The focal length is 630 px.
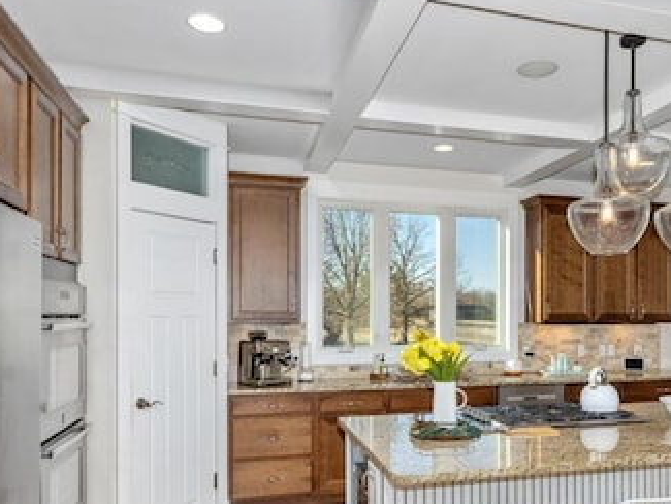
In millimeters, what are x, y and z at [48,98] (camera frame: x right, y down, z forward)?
(-1269, -676, 3146)

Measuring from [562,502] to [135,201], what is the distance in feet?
8.92

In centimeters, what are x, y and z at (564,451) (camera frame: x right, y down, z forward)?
(83, 72, 214)

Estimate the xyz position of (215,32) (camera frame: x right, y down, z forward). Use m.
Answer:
(-0.52, -0.98, 3.07)

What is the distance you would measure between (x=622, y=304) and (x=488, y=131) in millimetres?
2320

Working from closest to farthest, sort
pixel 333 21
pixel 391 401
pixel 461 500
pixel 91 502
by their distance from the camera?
1. pixel 461 500
2. pixel 333 21
3. pixel 91 502
4. pixel 391 401

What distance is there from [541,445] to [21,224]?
6.57ft

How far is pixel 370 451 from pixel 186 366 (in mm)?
1951

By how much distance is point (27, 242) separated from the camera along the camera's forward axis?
2.38 metres

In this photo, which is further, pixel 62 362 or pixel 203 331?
pixel 203 331

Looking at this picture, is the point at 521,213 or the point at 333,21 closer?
the point at 333,21

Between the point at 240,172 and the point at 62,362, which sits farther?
the point at 240,172

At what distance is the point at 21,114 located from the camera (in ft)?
9.12

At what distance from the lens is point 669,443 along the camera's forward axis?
2.20m

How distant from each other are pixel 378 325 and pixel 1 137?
321cm

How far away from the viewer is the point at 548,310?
16.8ft

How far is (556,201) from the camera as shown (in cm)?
517

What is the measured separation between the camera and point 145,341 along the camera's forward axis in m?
3.69

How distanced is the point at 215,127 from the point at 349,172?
134cm

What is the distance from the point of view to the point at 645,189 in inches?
96.3

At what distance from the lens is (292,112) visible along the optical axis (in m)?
3.80

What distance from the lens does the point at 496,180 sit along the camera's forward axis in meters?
5.45

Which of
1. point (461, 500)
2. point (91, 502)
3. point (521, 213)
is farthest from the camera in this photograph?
point (521, 213)
